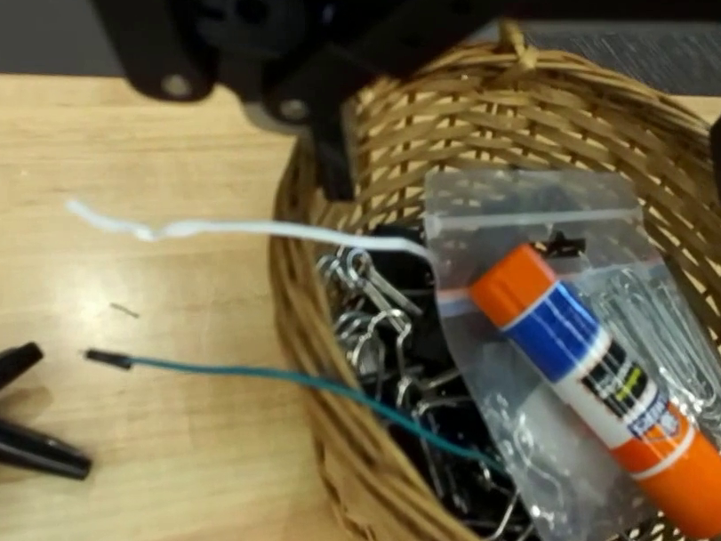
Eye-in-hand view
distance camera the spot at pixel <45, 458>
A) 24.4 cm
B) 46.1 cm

A) 24.4 cm

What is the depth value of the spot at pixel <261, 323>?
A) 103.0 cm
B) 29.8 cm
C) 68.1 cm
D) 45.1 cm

B) 29.8 cm

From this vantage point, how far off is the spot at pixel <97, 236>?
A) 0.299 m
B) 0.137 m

A) 0.299 m

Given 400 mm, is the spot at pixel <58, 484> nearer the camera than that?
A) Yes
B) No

A) Yes

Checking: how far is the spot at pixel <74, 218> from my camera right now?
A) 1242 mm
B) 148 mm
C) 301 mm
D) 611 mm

C) 301 mm

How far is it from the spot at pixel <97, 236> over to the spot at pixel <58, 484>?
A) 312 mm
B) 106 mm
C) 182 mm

B) 106 mm

